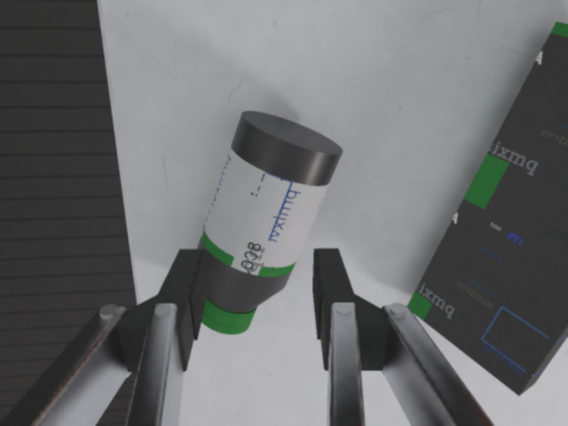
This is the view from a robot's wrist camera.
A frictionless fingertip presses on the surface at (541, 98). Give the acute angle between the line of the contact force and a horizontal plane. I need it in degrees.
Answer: ~33°.
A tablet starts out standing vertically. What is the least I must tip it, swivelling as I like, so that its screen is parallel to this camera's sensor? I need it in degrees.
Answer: ~64°.
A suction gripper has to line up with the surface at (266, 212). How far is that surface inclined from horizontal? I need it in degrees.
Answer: ~9°.
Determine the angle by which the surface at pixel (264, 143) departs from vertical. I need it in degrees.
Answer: ~54°.
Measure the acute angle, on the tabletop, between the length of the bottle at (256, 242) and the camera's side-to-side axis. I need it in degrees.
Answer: ~70°.
